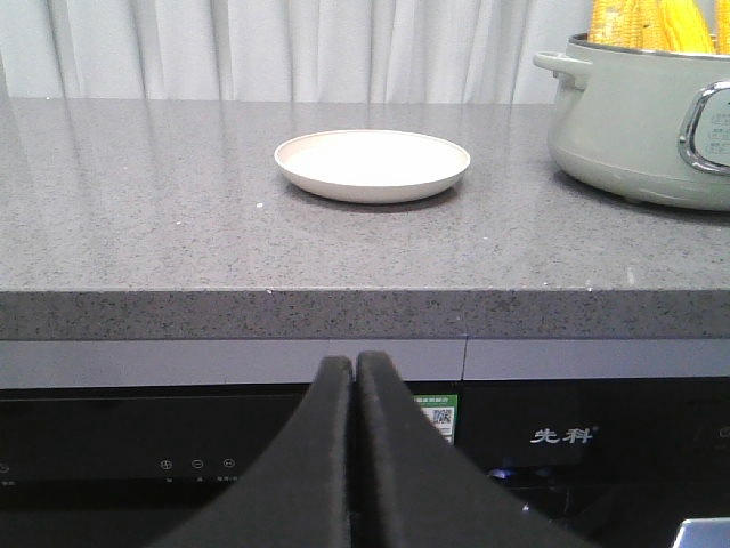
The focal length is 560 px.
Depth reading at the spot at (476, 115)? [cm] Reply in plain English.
The spot at (476, 115) sits 86.8 cm from the camera.
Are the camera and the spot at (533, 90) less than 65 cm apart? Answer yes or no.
No
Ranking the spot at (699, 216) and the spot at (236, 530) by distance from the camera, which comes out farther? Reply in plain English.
Between the spot at (699, 216) and the spot at (236, 530), the one lying at greater depth is the spot at (699, 216).
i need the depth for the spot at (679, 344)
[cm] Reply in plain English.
The distance from the camera to the spot at (679, 344) is 41.6 cm.
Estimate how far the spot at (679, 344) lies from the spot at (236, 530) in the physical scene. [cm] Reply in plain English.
Taking depth into account, the spot at (236, 530) and the spot at (679, 344) are 43.6 cm apart.
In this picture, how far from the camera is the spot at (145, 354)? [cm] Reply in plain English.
The depth at the spot at (145, 354) is 40.3 cm.
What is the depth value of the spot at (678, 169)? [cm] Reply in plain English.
From the viewpoint of this photo, the spot at (678, 169) is 46.8 cm away.
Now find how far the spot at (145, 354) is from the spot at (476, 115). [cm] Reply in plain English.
The vector from the spot at (476, 115) to the spot at (145, 354) has a length of 63.9 cm.
